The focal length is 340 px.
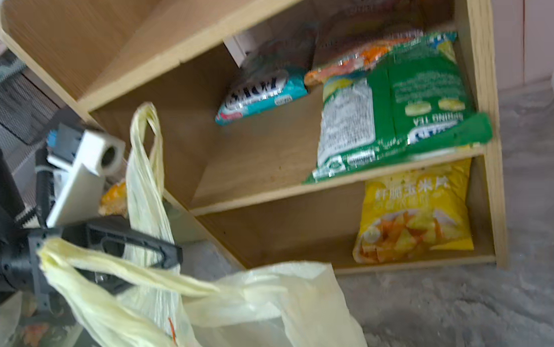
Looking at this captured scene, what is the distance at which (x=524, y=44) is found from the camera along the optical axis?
1.564 ft

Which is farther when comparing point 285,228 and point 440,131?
point 285,228

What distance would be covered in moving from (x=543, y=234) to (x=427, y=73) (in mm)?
217

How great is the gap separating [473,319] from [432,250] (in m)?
0.075

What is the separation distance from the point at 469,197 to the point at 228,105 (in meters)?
0.317

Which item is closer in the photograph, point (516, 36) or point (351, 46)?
point (351, 46)

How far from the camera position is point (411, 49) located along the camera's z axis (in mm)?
316

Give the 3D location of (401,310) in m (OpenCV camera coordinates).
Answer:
(0.140, 0.146, 0.363)

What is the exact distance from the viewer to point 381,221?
0.403 m

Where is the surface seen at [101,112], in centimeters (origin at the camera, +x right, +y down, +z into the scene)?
(-16.4, -5.2, 32.2)

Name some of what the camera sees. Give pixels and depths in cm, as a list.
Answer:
- green snack packet (396, 116): 25.8 cm

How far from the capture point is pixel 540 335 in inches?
11.32

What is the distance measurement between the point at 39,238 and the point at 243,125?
259 millimetres

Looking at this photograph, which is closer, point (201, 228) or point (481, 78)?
point (481, 78)

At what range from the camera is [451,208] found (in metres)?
0.357

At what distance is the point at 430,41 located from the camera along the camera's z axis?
314 mm

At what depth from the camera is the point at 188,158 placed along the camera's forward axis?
0.410 meters

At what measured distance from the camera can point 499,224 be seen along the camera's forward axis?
0.978 ft
